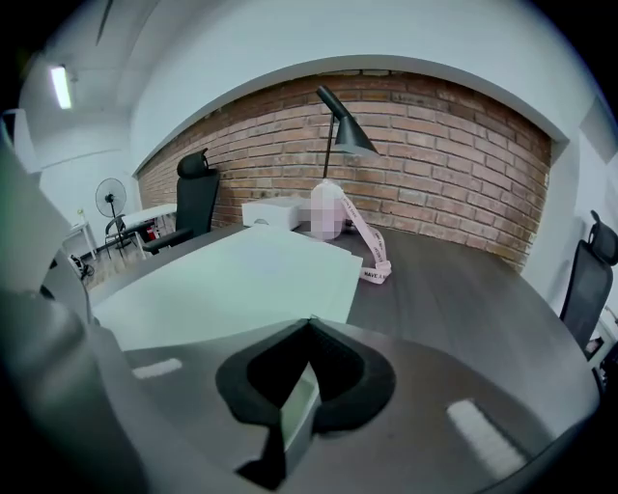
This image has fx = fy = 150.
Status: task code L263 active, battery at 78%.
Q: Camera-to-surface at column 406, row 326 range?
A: about 168 millimetres
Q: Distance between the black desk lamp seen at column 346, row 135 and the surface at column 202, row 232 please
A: about 924 millimetres
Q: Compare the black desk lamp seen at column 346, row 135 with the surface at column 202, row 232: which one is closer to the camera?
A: the black desk lamp seen at column 346, row 135
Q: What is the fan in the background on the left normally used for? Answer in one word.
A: Cooling
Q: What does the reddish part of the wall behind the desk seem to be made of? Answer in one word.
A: Brick
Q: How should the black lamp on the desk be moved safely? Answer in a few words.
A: Gently, avoiding the possibly hot shade
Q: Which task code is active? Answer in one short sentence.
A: The active task code is L263.
